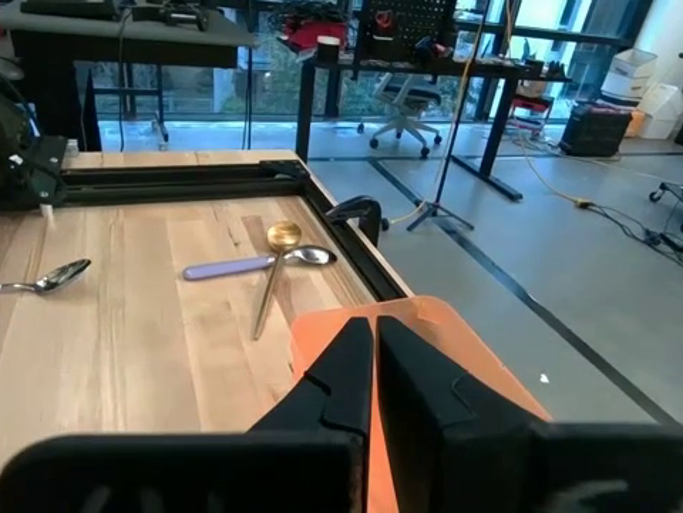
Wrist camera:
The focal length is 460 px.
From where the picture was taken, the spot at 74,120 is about 0.89 metres away.
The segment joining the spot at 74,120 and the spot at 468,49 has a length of 2.16 metres.
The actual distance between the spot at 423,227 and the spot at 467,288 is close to 0.56 metres.
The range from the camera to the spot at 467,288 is 2.12 metres.
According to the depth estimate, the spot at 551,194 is 3.24 metres from the camera.
